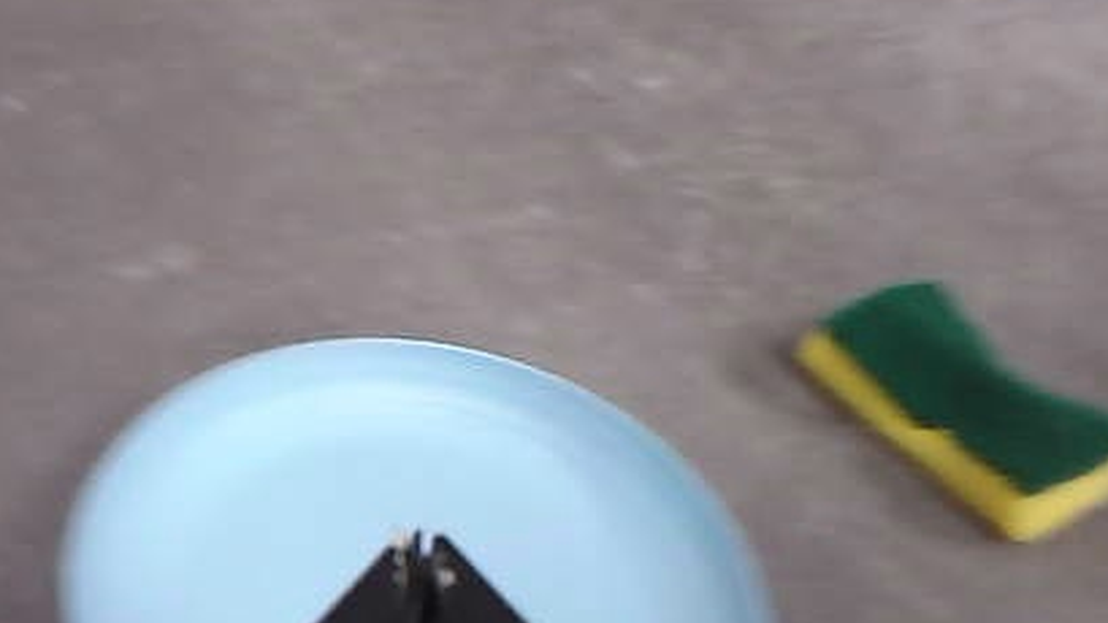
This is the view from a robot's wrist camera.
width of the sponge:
0.046 m
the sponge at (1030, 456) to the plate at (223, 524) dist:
0.270 m
